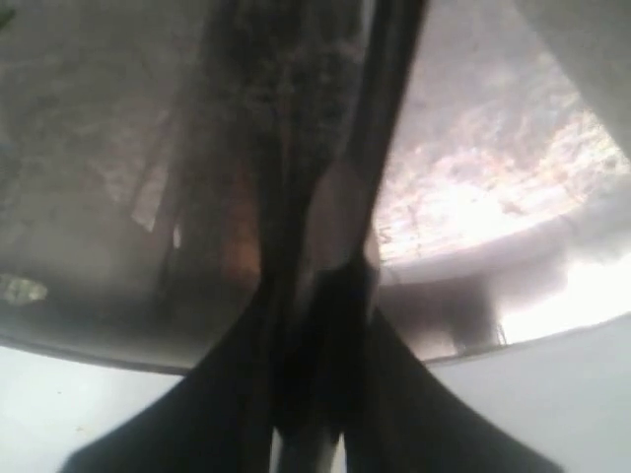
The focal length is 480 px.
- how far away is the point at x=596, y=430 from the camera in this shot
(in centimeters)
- 17.5 cm
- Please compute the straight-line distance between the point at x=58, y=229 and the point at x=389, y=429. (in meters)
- 0.083 m
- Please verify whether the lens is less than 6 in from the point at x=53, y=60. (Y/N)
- Y
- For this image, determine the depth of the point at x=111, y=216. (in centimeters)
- 10.6 cm
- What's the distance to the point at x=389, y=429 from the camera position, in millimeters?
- 64 mm
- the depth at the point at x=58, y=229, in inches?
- 4.2 in
